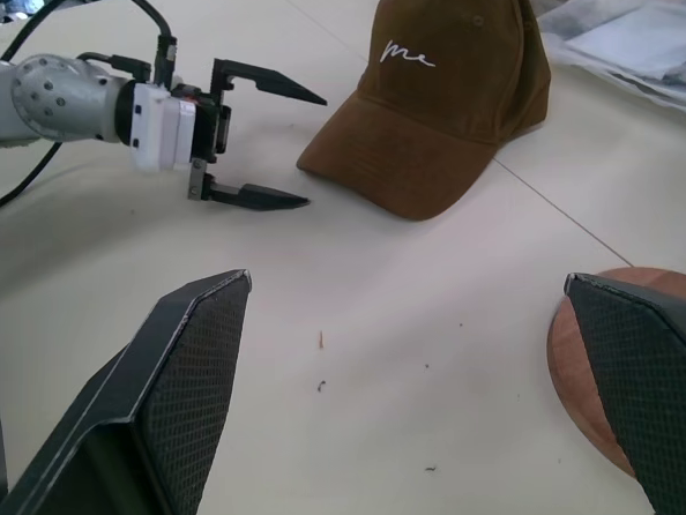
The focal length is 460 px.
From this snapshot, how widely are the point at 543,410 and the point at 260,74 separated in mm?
304

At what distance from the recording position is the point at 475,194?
1.239 ft

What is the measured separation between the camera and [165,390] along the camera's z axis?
6.3cm

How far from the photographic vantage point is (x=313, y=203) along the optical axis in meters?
0.37

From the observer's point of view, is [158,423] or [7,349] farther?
[7,349]

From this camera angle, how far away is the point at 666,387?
0.07 m

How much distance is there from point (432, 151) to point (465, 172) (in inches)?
1.40

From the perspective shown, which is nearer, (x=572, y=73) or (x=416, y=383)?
(x=416, y=383)

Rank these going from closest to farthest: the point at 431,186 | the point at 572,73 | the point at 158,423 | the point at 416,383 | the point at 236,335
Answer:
1. the point at 158,423
2. the point at 236,335
3. the point at 416,383
4. the point at 431,186
5. the point at 572,73

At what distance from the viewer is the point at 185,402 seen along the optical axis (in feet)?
0.22

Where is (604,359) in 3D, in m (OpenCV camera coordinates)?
(0.050, 0.019, 0.086)

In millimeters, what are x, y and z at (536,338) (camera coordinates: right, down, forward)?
(123, 52, 288)

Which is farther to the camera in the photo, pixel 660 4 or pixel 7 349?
pixel 660 4

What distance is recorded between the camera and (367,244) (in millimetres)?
344

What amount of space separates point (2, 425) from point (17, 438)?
0.047 feet

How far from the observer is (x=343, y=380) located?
0.27 metres

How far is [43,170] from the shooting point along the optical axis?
0.40 m

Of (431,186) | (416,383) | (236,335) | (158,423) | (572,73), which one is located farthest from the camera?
(572,73)

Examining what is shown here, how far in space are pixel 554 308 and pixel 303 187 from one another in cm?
21.4

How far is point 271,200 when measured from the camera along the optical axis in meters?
0.36

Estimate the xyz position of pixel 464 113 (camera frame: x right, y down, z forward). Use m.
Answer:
(0.101, -0.119, 0.375)

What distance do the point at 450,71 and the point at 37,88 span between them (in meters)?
0.29

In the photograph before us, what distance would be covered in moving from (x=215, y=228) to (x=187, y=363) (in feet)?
0.97
